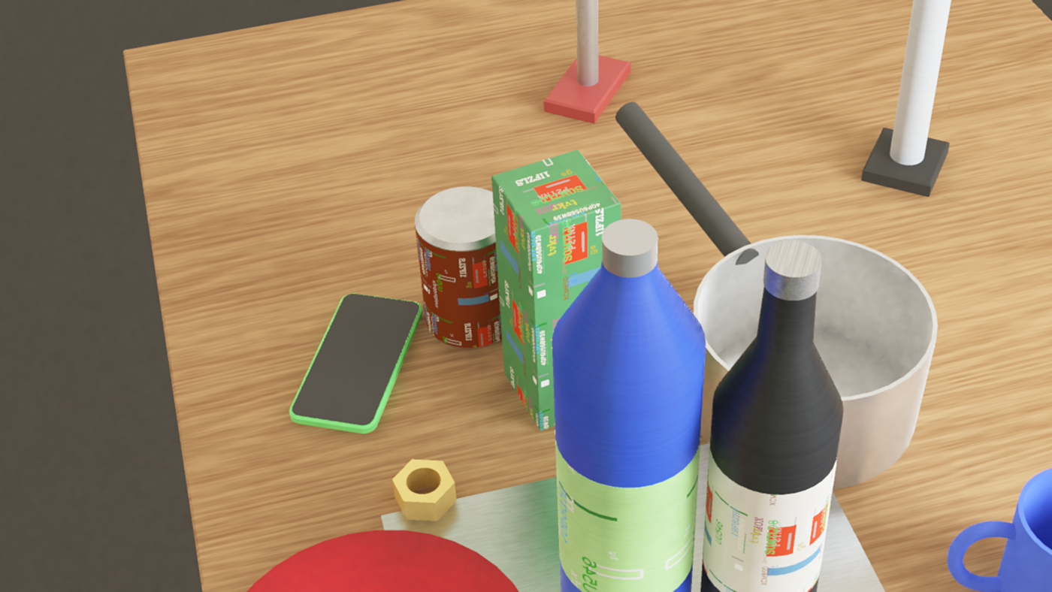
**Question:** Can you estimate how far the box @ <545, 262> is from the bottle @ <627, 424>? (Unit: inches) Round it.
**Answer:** 8 inches

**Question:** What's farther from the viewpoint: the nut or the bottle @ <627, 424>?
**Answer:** The nut

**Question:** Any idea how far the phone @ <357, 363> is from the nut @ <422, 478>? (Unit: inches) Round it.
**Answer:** 5 inches

